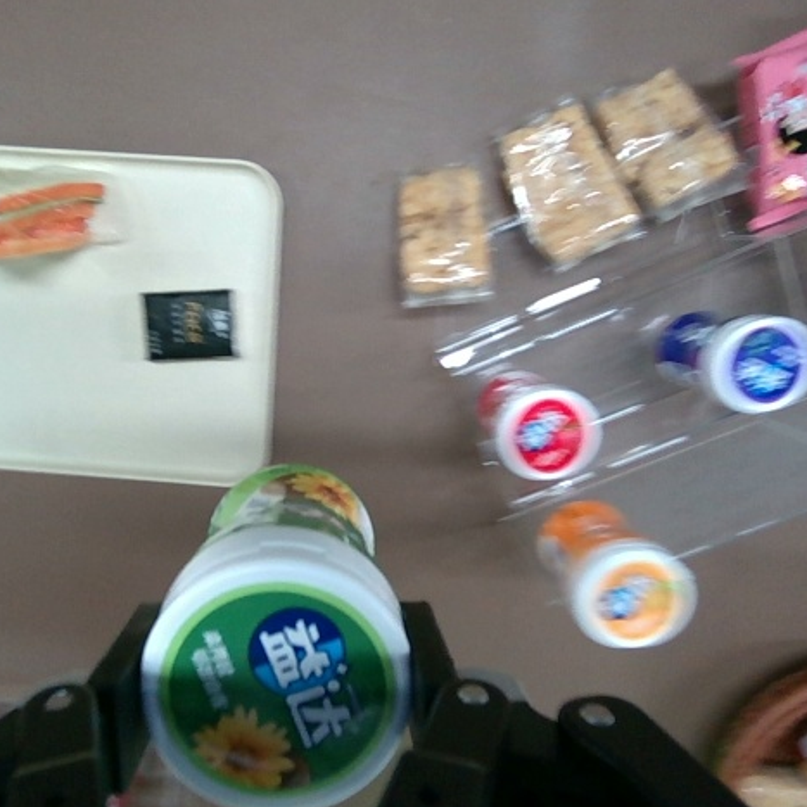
> To grasp the black packet at (189, 322), what opening width is needed? In meters, please. Return JSON.
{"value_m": 0.070}
> Checking: how far is the red gum bottle at (543, 429) from my camera right now? In meters, please. Return JSON.
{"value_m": 0.383}
> Which one is more in the foreground, the sandwich at (14, 209) or the green gum at (275, 647)? Return JSON.
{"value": "green gum"}
